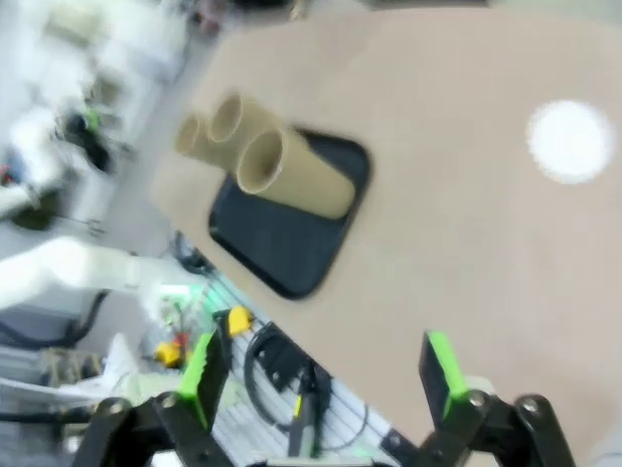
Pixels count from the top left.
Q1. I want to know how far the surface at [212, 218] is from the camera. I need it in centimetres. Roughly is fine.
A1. Around 74 centimetres

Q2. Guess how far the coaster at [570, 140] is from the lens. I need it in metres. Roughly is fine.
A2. Around 0.34 metres

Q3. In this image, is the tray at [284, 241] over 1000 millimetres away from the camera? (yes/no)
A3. No

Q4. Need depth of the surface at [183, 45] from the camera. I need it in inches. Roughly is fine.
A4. Around 147 inches

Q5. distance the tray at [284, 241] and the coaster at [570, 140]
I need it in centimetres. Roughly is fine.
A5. Around 45 centimetres

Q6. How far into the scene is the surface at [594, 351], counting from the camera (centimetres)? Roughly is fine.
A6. Around 28 centimetres

